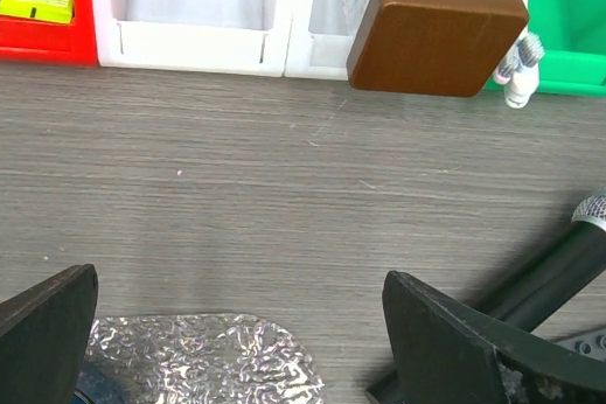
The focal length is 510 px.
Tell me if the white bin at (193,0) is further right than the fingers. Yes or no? No
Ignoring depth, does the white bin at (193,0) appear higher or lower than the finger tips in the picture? Higher
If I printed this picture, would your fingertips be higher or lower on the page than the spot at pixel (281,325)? Higher
